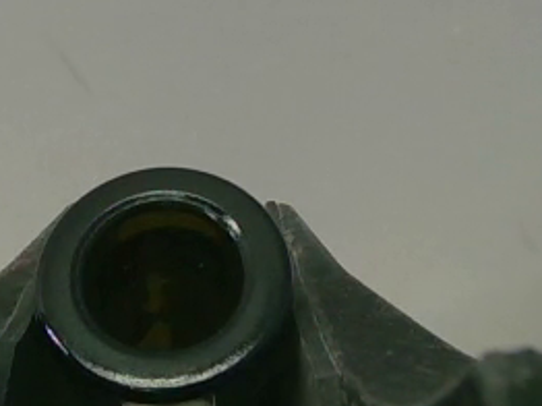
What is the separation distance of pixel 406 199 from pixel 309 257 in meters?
0.20

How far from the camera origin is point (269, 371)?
0.352 feet

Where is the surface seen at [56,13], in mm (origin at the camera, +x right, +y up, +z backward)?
(-68, 60, -251)

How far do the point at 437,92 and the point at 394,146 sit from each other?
0.03 m

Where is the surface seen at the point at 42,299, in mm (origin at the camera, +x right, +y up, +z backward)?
(-28, -12, -101)

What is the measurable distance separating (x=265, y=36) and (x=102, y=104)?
0.201 feet

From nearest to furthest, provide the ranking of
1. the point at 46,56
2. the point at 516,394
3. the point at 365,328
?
the point at 516,394 < the point at 365,328 < the point at 46,56

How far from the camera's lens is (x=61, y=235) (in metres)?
0.11

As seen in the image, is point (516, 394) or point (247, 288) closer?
point (516, 394)

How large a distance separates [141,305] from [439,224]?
8.26 inches

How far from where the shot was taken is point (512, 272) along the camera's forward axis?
338mm

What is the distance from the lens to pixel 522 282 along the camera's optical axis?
34.2 centimetres

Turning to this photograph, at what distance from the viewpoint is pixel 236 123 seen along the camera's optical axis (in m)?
0.28

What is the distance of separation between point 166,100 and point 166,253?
0.16 meters

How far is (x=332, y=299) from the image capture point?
0.327 ft

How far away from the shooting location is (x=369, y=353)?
3.29 inches

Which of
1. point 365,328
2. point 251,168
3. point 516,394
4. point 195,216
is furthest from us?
point 251,168

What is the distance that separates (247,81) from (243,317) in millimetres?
173

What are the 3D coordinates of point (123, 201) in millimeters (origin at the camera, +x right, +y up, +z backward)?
(-20, 0, -111)

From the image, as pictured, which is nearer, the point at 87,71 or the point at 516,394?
the point at 516,394

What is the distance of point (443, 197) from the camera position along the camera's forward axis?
0.31 meters

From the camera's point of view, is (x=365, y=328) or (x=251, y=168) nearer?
(x=365, y=328)

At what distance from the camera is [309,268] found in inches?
4.36
